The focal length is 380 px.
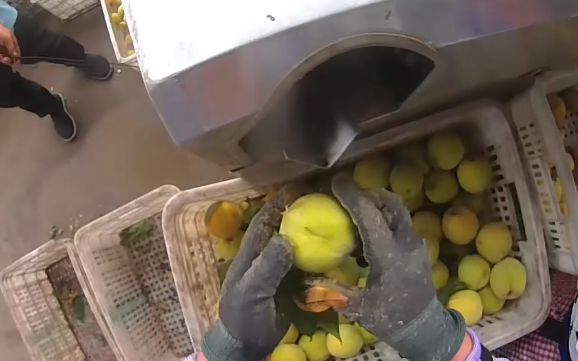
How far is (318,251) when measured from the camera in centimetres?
29.3

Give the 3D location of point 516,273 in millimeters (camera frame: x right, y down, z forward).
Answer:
(351, 134, 500)

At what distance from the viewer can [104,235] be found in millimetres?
1117

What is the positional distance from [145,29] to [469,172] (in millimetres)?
533

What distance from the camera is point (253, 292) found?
28.8 centimetres

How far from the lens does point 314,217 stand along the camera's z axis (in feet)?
0.965

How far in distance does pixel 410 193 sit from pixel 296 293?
0.331m

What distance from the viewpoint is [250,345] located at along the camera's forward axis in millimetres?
296

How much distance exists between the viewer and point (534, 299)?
19.32 inches

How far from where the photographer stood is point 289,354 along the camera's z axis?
56.5 centimetres

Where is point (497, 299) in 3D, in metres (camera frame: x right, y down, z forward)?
(0.353, 0.191, 0.552)

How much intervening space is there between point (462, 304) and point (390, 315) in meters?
0.345

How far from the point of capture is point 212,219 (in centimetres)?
58.9

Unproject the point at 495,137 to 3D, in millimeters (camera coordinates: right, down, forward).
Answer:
(332, -74, 552)

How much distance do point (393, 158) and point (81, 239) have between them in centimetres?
86.5

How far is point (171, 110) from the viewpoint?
21.8 centimetres
